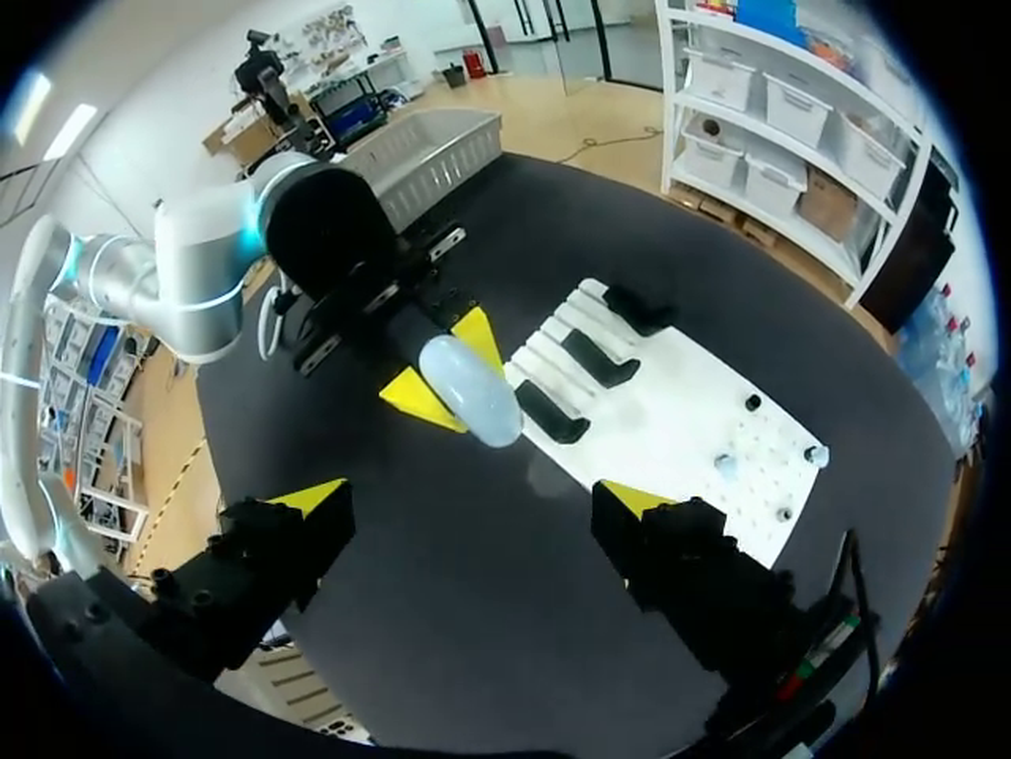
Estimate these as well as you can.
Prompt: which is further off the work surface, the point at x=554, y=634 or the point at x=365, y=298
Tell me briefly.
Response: Of the point at x=554, y=634 and the point at x=365, y=298, the point at x=365, y=298 is higher.

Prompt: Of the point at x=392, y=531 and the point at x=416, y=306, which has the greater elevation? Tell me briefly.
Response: Of the point at x=392, y=531 and the point at x=416, y=306, the point at x=416, y=306 is higher.

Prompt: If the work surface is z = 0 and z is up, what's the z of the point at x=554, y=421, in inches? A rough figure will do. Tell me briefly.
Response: Relative to the work surface, the height of the point at x=554, y=421 is 1 inch.

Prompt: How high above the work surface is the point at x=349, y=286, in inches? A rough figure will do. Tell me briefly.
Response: Relative to the work surface, the height of the point at x=349, y=286 is 6 inches.

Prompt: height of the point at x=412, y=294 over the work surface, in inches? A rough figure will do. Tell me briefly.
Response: Relative to the work surface, the height of the point at x=412, y=294 is 5 inches.

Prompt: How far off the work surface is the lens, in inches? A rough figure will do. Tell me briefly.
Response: The lens's height over the work surface is 10 inches.

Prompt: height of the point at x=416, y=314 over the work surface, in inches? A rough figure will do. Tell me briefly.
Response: The point at x=416, y=314 is 5 inches above the work surface.

